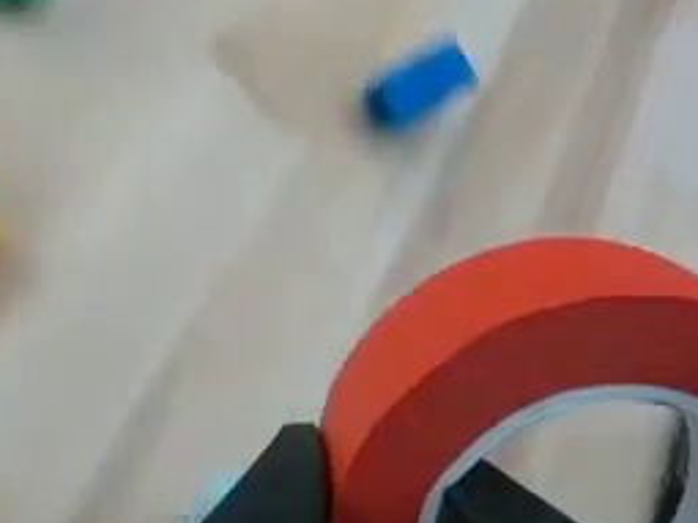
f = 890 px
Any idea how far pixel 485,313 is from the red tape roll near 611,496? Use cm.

26.0

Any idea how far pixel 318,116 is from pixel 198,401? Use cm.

10.7

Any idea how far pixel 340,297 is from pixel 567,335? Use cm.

19.4

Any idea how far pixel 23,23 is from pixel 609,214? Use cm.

24.9

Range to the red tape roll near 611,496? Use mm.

323

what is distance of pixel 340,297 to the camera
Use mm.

280

